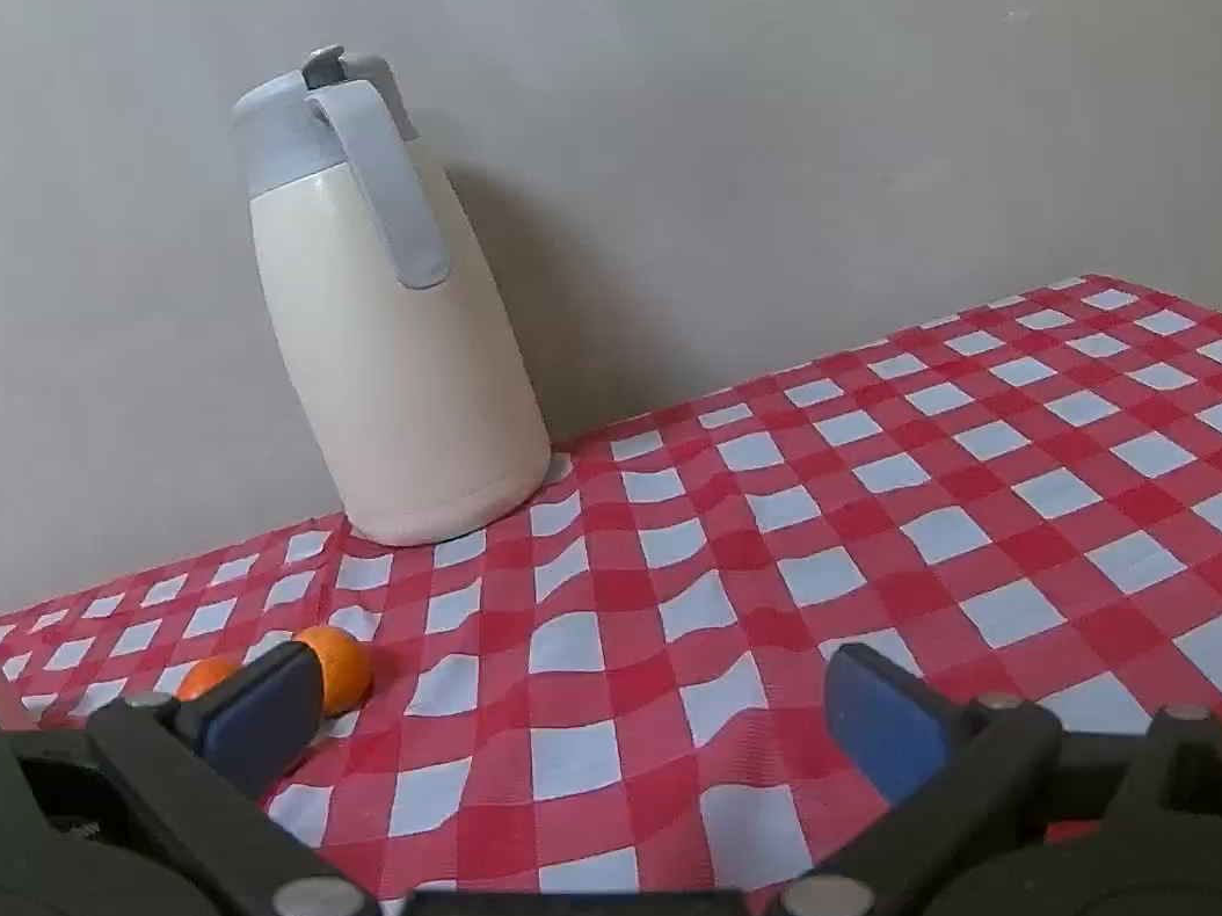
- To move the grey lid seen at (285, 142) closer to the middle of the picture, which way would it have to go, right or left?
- right
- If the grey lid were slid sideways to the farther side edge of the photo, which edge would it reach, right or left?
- right
